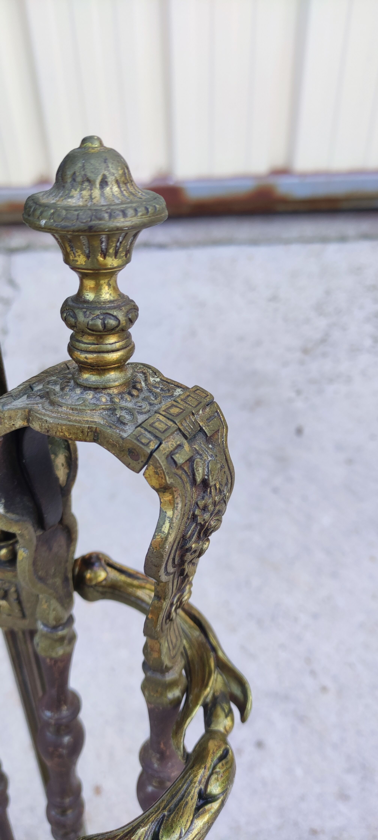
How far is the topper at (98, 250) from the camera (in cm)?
20.3
